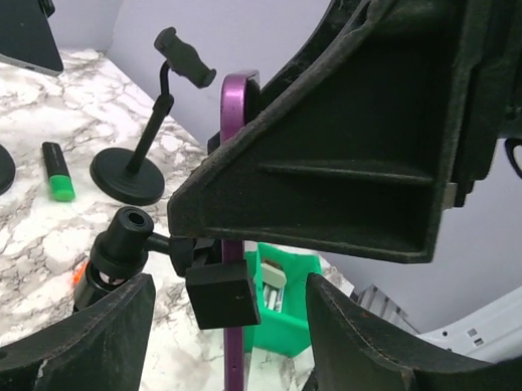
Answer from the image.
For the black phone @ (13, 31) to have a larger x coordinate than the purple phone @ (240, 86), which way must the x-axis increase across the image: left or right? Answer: left
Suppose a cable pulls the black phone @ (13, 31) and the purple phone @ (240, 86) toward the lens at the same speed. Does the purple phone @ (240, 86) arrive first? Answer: yes
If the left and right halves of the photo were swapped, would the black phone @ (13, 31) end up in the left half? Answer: no
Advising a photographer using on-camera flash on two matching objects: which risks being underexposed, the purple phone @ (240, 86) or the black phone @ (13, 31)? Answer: the black phone
